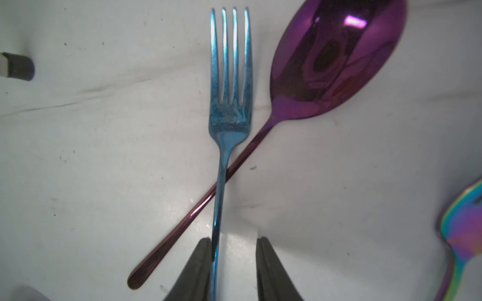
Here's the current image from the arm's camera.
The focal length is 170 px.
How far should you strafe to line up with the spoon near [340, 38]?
3.9 cm right.

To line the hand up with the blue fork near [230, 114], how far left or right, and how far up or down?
0.4 cm left, 6.4 cm up.

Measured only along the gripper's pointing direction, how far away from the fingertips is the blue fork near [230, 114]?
2.3 cm.

